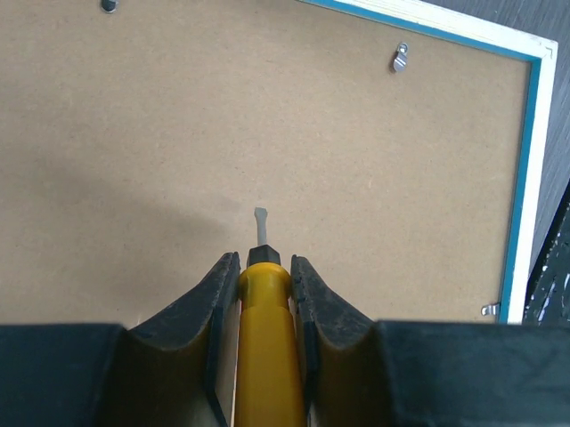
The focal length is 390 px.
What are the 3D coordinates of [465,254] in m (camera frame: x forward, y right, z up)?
(0.295, 0.136, -0.031)

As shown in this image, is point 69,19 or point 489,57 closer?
point 69,19

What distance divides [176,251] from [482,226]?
0.226 meters

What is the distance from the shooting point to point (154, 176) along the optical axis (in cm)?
21.4

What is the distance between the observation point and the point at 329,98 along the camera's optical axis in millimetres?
246

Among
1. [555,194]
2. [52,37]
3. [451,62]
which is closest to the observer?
[52,37]

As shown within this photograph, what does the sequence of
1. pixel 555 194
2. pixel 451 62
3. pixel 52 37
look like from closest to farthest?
pixel 52 37 → pixel 451 62 → pixel 555 194

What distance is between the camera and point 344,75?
248mm

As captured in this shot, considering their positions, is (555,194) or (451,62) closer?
(451,62)

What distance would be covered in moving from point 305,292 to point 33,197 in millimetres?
167

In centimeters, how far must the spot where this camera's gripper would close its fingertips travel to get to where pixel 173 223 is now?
9.1

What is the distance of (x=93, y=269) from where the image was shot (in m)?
0.207

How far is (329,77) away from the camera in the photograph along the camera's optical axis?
0.804ft

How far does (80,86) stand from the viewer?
0.198 m

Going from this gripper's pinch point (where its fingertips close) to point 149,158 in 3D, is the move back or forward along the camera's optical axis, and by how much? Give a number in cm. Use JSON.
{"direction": "forward", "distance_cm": 6.3}

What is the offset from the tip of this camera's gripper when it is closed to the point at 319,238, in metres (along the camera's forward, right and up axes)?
(0.103, 0.031, 0.002)

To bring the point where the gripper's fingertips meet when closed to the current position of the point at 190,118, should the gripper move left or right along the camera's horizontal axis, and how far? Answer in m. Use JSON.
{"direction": "left", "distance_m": 0.045}

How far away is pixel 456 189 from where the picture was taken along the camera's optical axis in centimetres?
28.8

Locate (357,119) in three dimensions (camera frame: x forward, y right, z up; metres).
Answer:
(0.254, 0.047, 0.061)

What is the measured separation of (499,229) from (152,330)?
29.8 cm

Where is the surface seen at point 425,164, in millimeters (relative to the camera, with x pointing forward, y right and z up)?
(275, 99, 35)

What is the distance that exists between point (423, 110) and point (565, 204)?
0.169 meters

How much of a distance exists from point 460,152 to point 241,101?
0.545 ft

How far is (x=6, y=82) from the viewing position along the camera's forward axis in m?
0.187

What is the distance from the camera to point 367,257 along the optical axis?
26.5cm

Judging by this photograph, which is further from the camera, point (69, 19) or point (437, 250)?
point (437, 250)

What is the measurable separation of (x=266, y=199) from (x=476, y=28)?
0.195m
